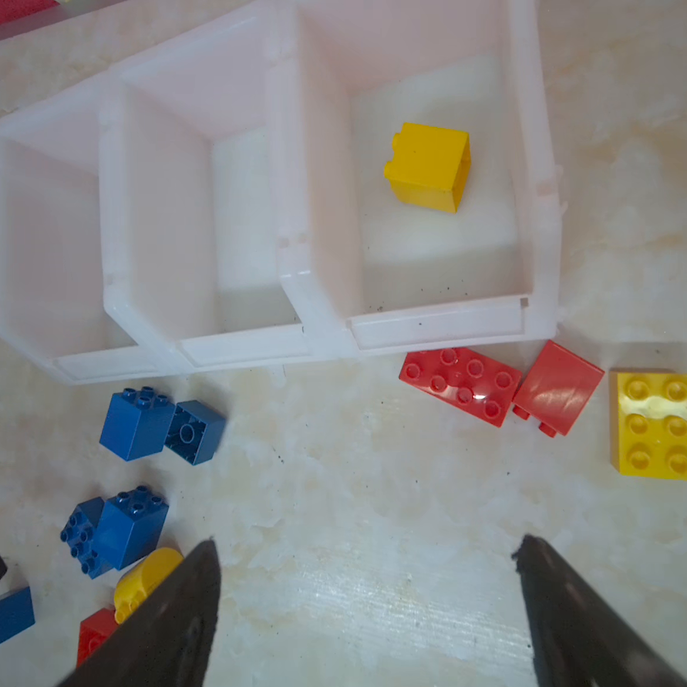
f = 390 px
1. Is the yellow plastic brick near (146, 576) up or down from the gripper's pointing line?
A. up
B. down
B
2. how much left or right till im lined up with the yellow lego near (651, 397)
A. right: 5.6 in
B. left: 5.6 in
A
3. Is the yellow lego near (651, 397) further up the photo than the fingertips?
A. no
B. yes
B
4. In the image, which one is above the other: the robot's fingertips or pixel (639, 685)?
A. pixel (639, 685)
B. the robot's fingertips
B
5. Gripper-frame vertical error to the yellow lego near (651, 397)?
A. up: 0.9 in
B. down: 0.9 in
B
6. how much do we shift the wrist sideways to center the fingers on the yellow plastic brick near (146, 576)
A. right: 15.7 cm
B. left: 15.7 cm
B
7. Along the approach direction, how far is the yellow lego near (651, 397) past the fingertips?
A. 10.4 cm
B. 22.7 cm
A
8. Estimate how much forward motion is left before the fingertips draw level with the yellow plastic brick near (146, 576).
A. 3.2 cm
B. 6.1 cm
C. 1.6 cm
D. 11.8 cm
D
